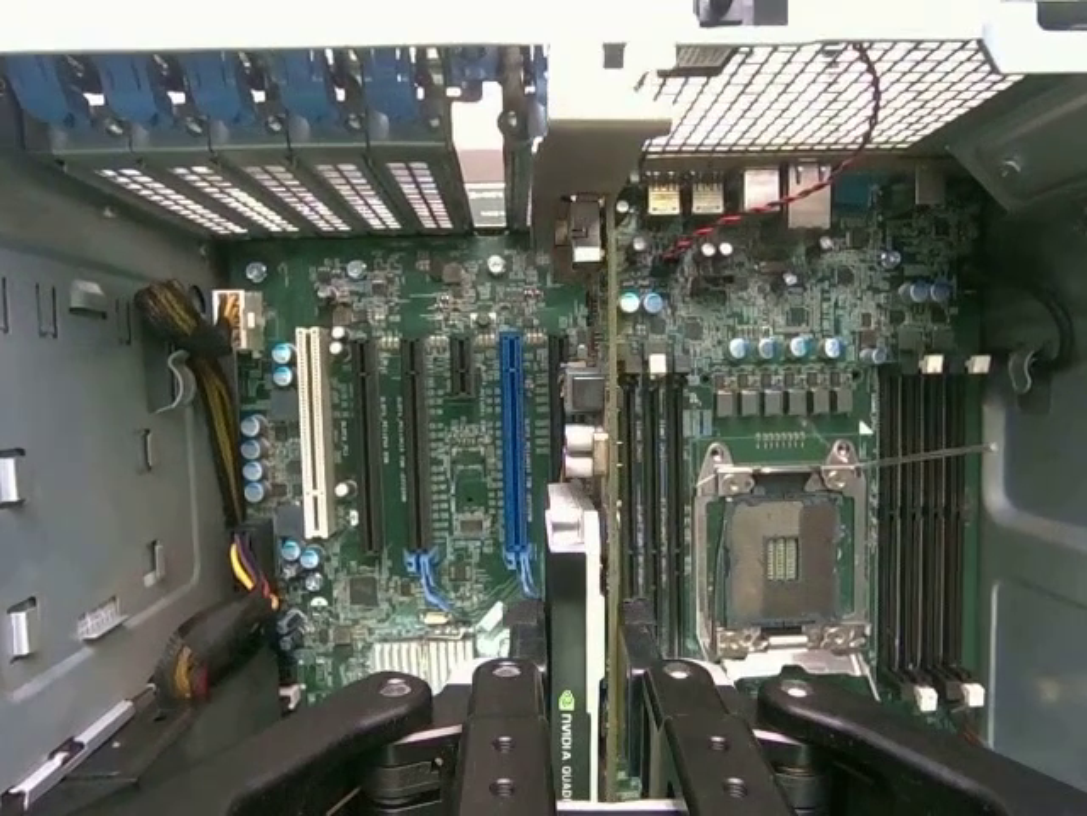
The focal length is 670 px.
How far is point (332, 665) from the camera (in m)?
0.29
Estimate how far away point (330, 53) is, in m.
0.16
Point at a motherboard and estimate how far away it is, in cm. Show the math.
Pixel: (799, 364)
Opposite edges: (243, 442), (970, 442)
Apparent size = 970 - 243 = 727 px
Physical size: about 31.2 cm
Distance = focal length * physical size / apparent size = 670 * 31.2 / 727 = 28.8 cm
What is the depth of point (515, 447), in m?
0.28
